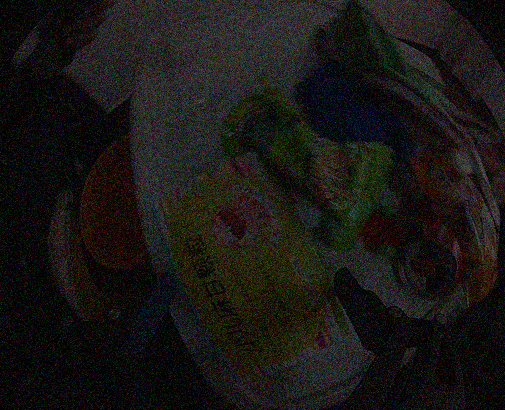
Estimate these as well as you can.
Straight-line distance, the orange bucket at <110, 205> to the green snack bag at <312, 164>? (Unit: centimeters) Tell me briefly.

Best guess: 43 cm.

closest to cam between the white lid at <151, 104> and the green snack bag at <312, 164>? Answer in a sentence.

The green snack bag is nearer.

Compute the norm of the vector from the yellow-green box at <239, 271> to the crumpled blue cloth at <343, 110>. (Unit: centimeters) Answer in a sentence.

My estimate is 13 cm.

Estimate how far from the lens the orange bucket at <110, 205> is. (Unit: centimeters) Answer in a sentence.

The depth is 34 cm.

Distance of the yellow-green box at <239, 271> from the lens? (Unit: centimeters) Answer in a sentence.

I'd estimate 11 cm.

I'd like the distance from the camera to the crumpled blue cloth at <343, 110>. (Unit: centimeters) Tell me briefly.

11 cm from the camera.

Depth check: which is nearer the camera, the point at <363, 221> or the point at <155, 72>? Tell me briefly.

The point at <363, 221>.

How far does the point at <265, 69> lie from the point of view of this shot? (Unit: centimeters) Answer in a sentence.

That's 17 cm.

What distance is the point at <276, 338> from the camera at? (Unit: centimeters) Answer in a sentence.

I'd estimate 10 cm.

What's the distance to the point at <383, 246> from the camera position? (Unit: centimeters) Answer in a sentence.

The camera is 12 cm from the point at <383, 246>.

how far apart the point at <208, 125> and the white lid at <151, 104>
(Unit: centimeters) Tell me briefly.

Estimated: 9 cm.

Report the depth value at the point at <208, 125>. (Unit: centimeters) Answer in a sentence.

It's about 16 cm away.

